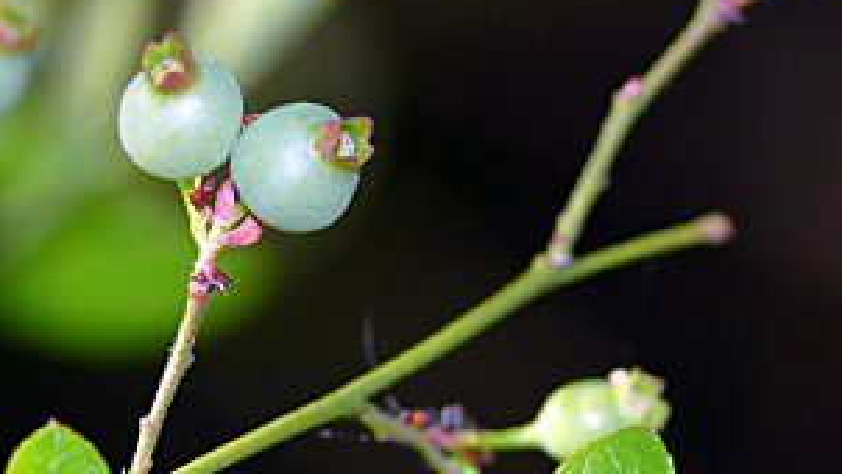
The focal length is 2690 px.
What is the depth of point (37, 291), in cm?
22.4
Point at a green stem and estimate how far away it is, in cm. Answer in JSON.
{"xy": [419, 355], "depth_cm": 13.6}
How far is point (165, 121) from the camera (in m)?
0.13
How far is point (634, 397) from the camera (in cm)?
14.2
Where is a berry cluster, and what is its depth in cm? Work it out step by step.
Pixel: (255, 151)
Edge pixels: (126, 87), (355, 188)
Size in the image = √((355 - 126)² + (188 - 87)²) = 250 px
Physical size ≈ 1.2 cm
Distance = focal length · physical size / size in the image = 2690 · 1.2 / 250 = 12.9 cm
